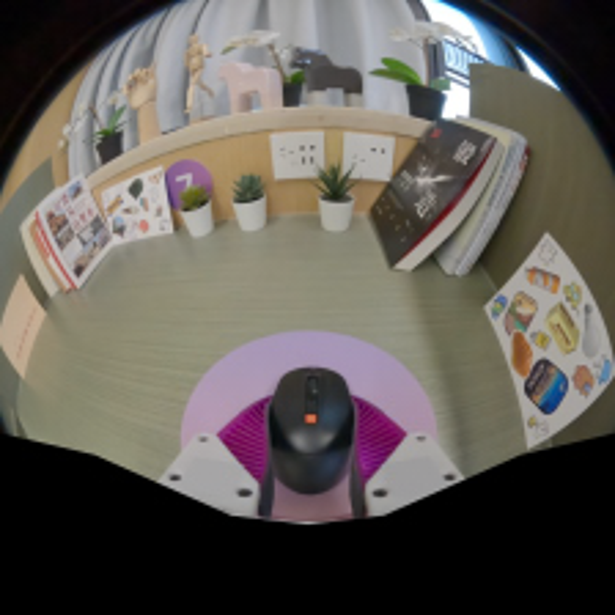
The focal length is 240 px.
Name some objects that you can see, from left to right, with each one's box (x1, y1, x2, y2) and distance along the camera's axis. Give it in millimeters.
1. sticker sheet: [102, 167, 173, 244], 389 mm
2. round purple mouse pad: [165, 159, 214, 211], 364 mm
3. small potted succulent: [181, 184, 214, 239], 375 mm
4. round purple mouse pad: [181, 329, 437, 522], 223 mm
5. small potted succulent: [233, 176, 266, 231], 363 mm
6. white wall socket: [269, 132, 324, 178], 349 mm
7. small potted succulent: [316, 162, 357, 231], 375 mm
8. white wall socket: [343, 132, 395, 181], 344 mm
9. black hardcover book: [371, 121, 502, 269], 252 mm

